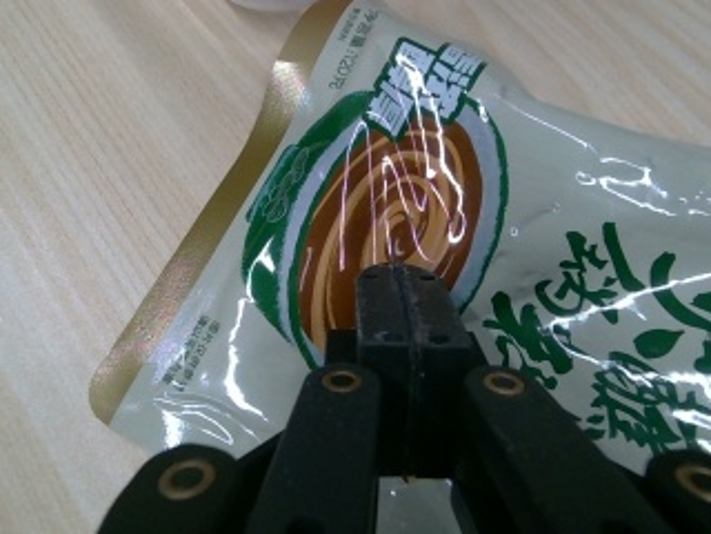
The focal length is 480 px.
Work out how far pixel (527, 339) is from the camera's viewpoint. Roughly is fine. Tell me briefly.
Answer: 9 centimetres, roughly.
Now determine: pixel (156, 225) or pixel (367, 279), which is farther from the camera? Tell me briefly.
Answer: The more distant is pixel (156, 225).
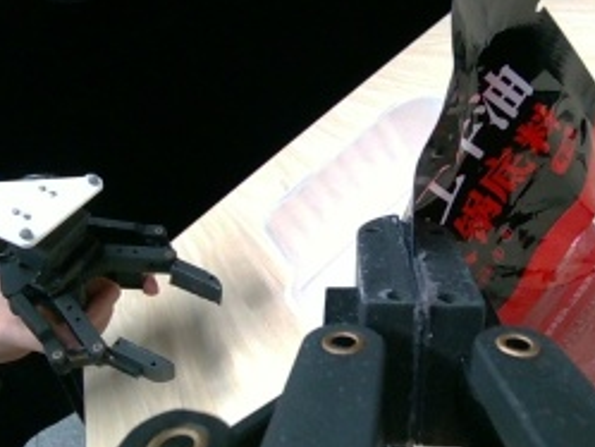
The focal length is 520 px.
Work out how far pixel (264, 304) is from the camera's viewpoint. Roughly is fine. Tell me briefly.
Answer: 40 centimetres, roughly.
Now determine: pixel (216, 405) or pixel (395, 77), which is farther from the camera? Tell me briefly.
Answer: The more distant is pixel (395, 77).
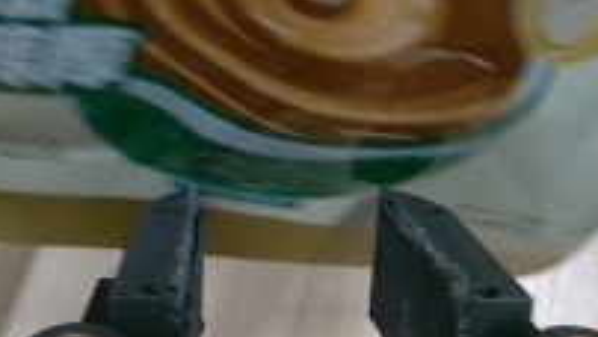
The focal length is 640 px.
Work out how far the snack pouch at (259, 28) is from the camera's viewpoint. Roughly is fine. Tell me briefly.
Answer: 10 centimetres, roughly.
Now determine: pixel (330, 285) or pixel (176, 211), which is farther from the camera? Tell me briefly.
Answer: The more distant is pixel (330, 285).
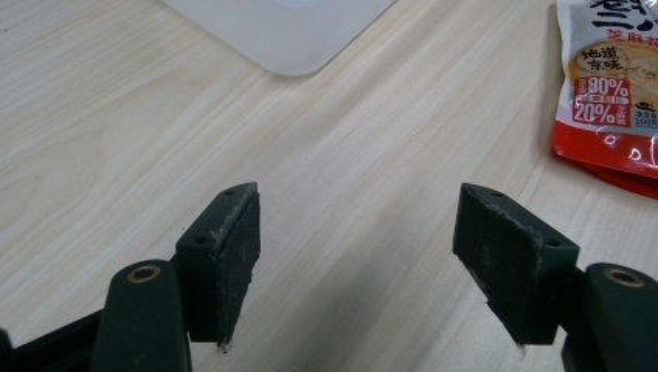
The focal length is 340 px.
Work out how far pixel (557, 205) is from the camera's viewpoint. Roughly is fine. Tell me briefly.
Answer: 15 centimetres, roughly.
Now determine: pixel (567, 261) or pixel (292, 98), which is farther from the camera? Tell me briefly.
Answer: The more distant is pixel (292, 98).
